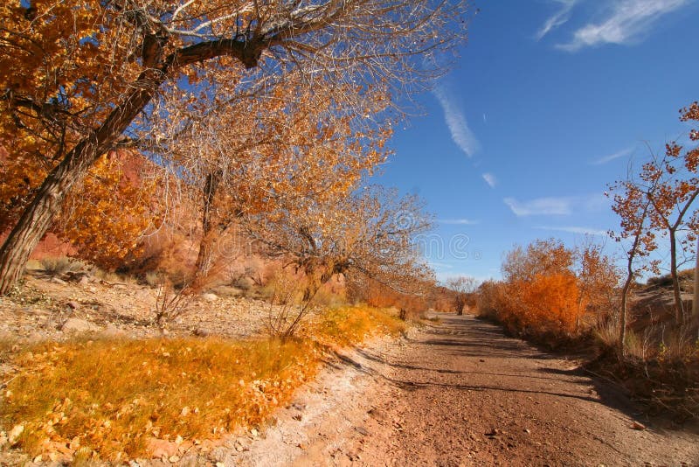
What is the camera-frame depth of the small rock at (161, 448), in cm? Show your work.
Opposite edges: (147, 447), (178, 451)
Real size across the line of sight ≈ 27.7 cm
Size in pixels = sqrt((178 - 147)^2 + (451 - 447)^2) = 31 px
Focal length ≈ 340 px
Distance = focal length * real size / size in pixels = 340 * 27.7 / 31 = 303.8 cm
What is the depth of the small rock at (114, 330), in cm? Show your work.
Opposite edges: (103, 327), (125, 333)
Real size across the line of sight ≈ 33.3 cm
Size in pixels = sqrt((125 - 103)^2 + (333 - 327)^2) = 23 px
Distance = focal length * real size / size in pixels = 340 * 33.3 / 23 = 492.3 cm
